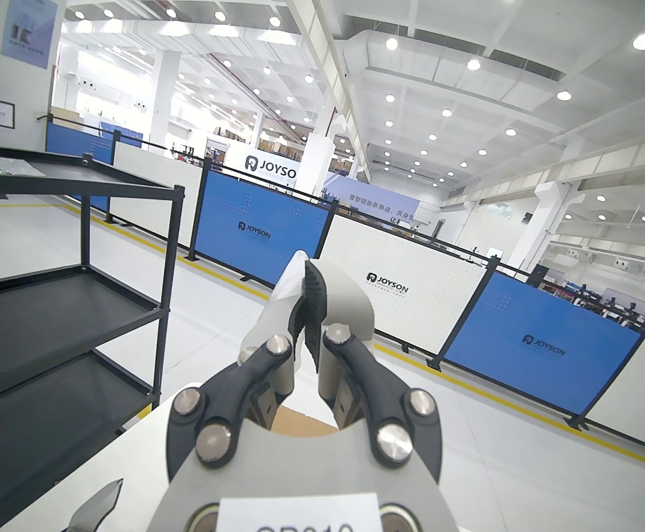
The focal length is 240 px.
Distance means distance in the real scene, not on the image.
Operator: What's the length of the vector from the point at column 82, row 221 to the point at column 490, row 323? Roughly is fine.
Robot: 279 centimetres
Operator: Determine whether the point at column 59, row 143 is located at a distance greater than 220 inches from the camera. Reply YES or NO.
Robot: NO
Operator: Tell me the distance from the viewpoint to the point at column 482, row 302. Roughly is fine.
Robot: 211 centimetres
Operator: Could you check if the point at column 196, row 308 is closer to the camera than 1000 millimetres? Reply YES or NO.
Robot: NO
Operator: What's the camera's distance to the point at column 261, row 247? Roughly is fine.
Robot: 255 centimetres
